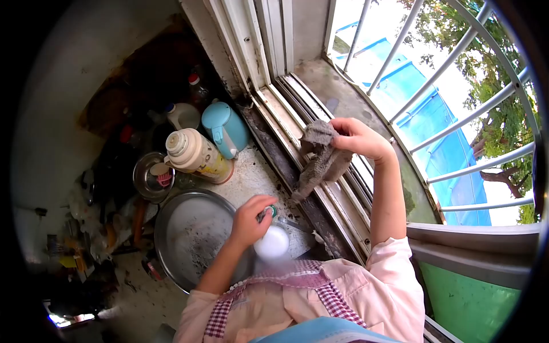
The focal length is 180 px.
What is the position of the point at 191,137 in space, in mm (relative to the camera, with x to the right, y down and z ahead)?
(-228, -98, 413)

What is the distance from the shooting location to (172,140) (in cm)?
38.0

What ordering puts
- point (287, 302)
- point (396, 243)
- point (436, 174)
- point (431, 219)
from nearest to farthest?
1. point (287, 302)
2. point (396, 243)
3. point (431, 219)
4. point (436, 174)

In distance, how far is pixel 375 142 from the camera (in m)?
0.251

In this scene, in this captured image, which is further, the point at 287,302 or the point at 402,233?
the point at 402,233

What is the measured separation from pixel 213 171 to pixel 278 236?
289mm

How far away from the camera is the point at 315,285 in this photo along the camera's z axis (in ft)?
0.849

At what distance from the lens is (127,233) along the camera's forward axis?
0.659m

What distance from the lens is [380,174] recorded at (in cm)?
27.6

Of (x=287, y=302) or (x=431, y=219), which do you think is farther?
(x=431, y=219)

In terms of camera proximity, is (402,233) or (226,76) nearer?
(402,233)

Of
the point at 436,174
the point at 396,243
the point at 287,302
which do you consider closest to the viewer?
the point at 287,302

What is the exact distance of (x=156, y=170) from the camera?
0.563 m

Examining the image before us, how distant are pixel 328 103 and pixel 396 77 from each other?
607mm

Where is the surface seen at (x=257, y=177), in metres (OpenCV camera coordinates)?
(-0.079, 0.011, 0.673)

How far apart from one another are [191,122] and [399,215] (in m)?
0.669

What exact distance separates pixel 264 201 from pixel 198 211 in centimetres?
37.3

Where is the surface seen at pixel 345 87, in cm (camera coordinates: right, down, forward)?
(22.8, -29.9, 51.3)

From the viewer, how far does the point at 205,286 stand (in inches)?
12.77

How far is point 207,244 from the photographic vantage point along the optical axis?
590mm

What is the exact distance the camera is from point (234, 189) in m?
0.675

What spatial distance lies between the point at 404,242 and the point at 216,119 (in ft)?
1.930

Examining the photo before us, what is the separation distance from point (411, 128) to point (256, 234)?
2.637 feet
